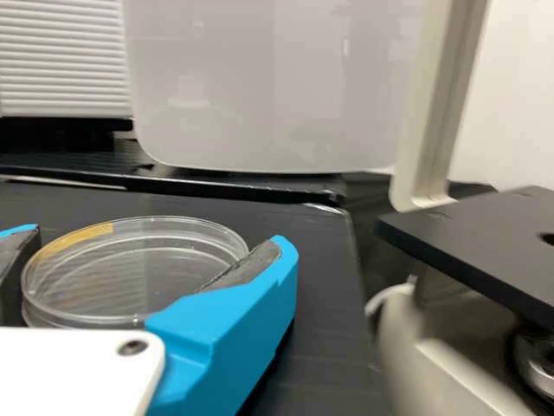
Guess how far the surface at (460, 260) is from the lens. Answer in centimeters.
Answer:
17.6 cm.
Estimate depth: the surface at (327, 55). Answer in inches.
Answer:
About 12.9 in.
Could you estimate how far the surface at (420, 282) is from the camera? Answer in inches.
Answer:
Depth: 9.4 in.
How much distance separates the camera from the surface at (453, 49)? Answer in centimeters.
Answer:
It's 25.8 cm away.
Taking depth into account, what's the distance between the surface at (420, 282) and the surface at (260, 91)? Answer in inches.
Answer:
About 7.9 in apart.
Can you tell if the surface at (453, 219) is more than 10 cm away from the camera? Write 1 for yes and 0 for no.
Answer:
1
